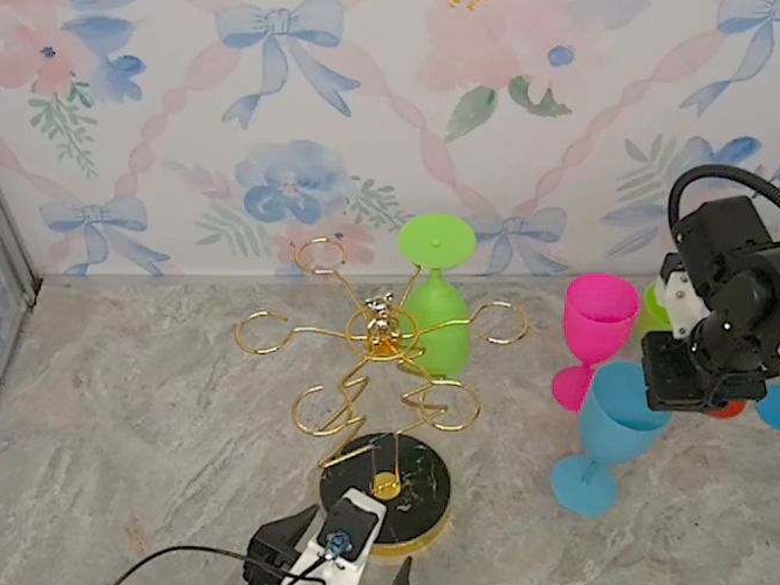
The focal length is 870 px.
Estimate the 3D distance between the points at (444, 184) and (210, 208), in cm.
31.5
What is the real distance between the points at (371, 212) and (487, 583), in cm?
52.2
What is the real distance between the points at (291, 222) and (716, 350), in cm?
66.5
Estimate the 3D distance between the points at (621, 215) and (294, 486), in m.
0.57
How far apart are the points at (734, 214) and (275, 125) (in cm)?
60.1
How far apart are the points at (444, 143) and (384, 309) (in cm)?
42.1
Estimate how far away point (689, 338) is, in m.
0.74
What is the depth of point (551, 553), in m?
0.97
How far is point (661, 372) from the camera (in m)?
0.76
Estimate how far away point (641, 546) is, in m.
0.98
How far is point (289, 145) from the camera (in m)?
1.10
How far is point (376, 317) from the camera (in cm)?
76.4
